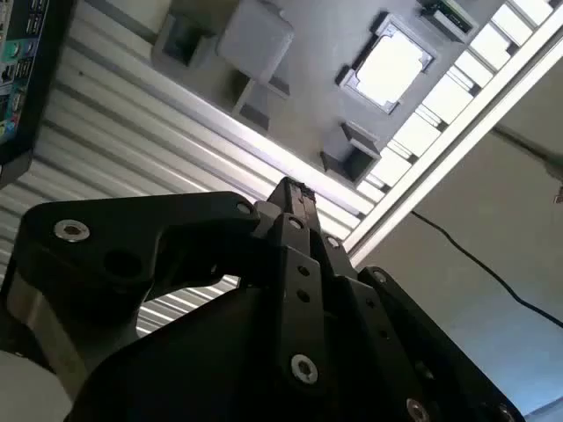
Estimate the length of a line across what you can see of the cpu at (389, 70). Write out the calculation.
Real span ~ 4.3 cm
Edges: (368, 55), (409, 85)
Span in the image = sqrt((409 - 368)**2 + (85 - 55)**2) = 51 px
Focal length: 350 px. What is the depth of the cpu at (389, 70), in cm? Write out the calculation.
Depth = focal length * real span / span in the image = 350 * 4.3 / 51 = 29.5 cm
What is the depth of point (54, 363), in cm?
6.6
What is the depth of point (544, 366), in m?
1.93
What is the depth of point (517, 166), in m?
1.15
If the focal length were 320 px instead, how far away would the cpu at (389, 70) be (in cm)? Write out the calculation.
Depth = focal length * real span / span in the image = 320 * 4.3 / 51 = 27.0 cm
